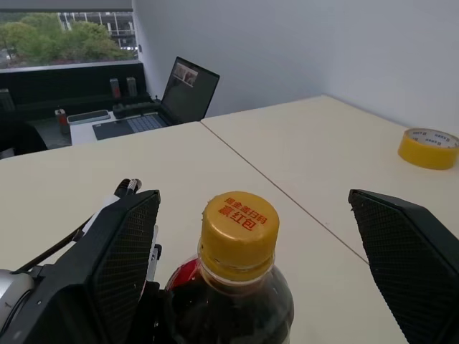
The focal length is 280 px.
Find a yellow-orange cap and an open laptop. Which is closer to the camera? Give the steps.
Yellow-orange cap: at (238, 226), depth ≈ 9.1 cm
Open laptop: at (188, 89), depth ≈ 96.7 cm
Comparison: 9.1 < 96.7
Closer to the camera: yellow-orange cap
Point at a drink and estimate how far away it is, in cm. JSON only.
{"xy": [237, 309], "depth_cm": 10.2}
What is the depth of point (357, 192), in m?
0.101
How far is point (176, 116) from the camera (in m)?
0.982
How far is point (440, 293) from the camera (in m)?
0.061
